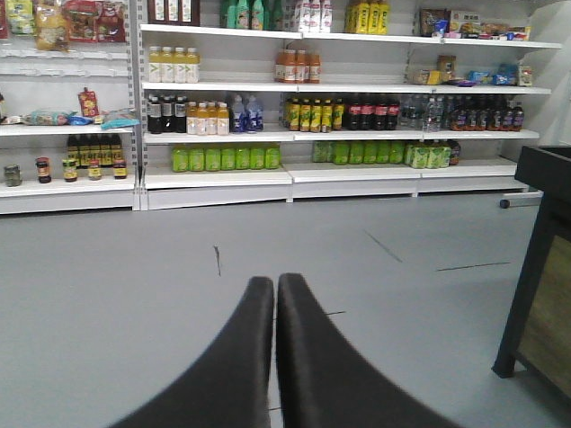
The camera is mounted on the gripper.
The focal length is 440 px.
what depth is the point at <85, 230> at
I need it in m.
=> 2.232 metres
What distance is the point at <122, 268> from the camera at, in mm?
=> 1912 millimetres
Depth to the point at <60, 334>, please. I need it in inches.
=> 58.9 inches
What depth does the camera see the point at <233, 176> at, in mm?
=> 2677 millimetres
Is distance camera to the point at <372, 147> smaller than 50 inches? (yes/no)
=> No
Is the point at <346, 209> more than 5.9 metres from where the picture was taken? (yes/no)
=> No
